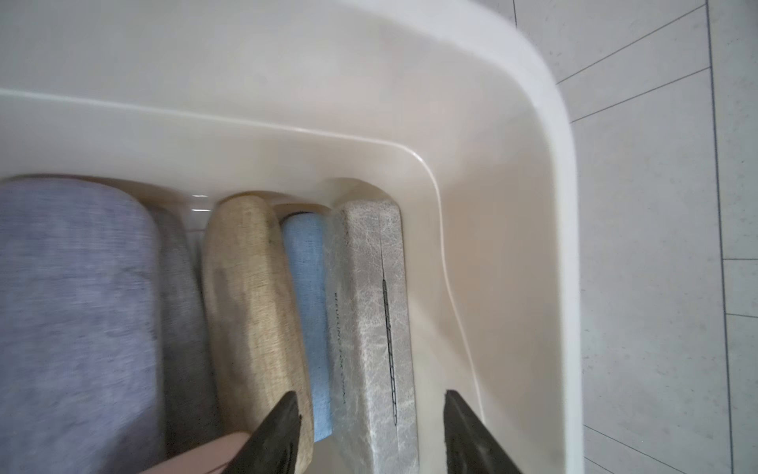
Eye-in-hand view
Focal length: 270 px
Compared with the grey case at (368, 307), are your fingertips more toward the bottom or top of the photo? bottom
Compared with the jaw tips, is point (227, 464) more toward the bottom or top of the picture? bottom
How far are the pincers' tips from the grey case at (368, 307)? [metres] ~0.053 metres
